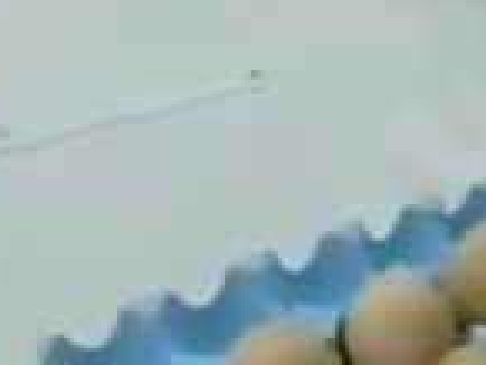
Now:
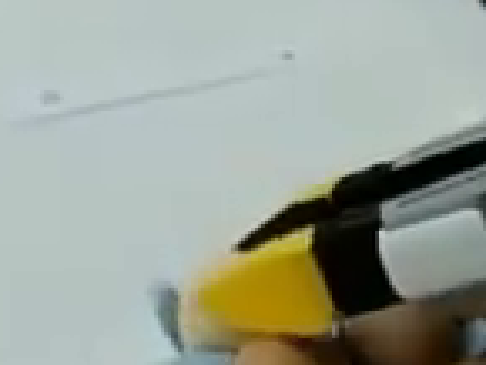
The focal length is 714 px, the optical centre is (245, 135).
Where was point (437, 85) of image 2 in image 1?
[413, 98]
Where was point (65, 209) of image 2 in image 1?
out of view
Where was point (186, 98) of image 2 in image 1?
[143, 125]
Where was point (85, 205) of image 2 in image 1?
[19, 245]
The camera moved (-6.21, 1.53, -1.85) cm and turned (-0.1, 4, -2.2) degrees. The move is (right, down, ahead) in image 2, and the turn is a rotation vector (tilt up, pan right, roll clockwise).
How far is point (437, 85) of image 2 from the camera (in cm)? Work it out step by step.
In image 1: (413, 98)
Lens distortion: too large to triangulate
Estimated depth ≈ 54.5 cm
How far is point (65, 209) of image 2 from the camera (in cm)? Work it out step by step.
In image 1: out of view, so can't triangulate
Estimated depth ≈ 36.6 cm
